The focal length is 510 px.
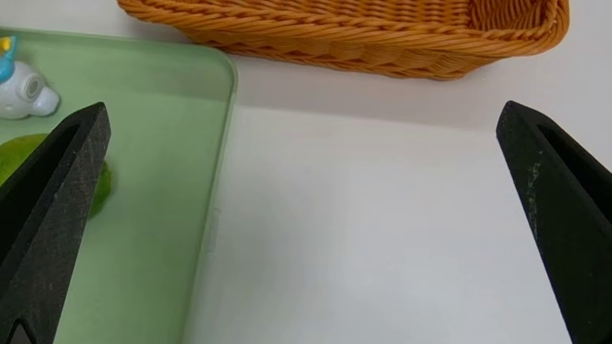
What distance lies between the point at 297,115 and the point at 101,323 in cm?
19.9

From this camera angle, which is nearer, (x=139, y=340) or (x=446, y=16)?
(x=139, y=340)

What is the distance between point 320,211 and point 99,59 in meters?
0.221

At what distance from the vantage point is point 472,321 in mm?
333

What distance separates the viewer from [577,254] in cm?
9.2

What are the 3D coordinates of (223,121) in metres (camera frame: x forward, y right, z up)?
(0.382, -0.063, 0.039)

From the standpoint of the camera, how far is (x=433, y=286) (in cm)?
34.1

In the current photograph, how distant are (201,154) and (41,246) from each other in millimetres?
296

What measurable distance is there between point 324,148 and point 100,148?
274 mm

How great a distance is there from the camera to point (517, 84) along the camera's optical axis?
40.8cm

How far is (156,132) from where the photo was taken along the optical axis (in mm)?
376

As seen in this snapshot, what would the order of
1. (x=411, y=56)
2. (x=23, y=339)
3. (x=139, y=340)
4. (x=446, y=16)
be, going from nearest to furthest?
(x=23, y=339)
(x=139, y=340)
(x=411, y=56)
(x=446, y=16)

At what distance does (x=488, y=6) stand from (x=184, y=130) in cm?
25.2

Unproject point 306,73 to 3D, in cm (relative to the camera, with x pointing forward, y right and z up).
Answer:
(40.6, 0.0, 7.9)

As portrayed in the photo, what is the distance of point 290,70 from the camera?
0.406 m

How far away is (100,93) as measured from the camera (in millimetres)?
388

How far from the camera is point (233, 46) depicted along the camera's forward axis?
0.395 meters

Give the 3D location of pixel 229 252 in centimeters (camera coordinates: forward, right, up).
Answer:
(34.4, -5.2, -5.4)

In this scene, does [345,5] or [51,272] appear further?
[345,5]

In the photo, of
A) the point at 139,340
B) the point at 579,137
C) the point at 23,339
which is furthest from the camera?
the point at 579,137

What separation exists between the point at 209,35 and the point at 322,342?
23.1cm

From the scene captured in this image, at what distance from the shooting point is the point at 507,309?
337mm

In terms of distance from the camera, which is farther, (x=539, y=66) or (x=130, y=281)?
(x=539, y=66)
